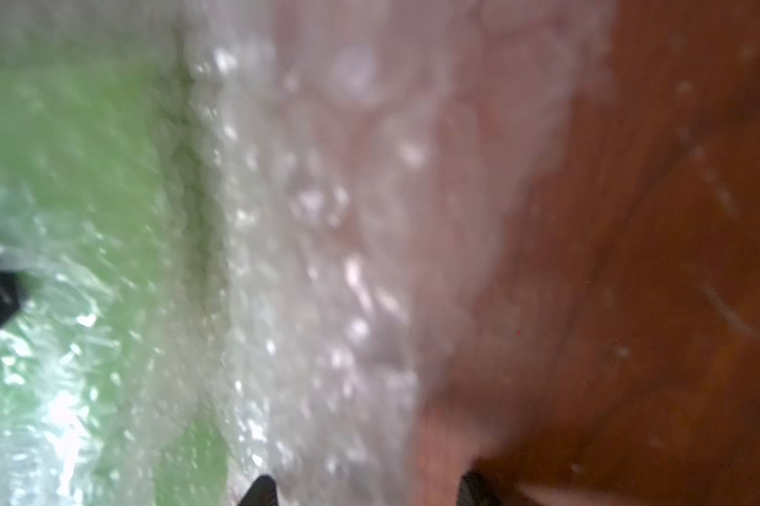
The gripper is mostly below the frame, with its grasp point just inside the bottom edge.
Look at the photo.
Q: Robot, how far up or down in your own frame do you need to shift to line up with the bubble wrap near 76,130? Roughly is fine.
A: up by 8 cm
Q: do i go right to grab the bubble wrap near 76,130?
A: no
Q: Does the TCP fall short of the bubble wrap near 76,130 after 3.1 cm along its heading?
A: no
